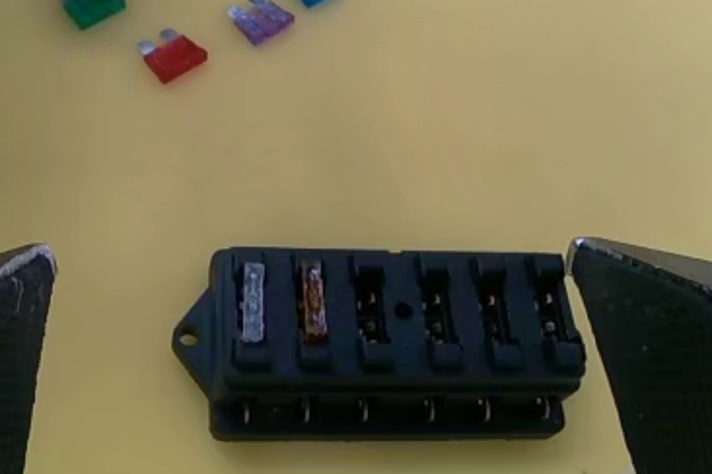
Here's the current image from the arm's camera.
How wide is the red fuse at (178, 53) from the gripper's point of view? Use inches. 0.7
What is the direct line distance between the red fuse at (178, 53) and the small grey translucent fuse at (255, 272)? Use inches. 3.8
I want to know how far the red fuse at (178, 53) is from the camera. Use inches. 10.0
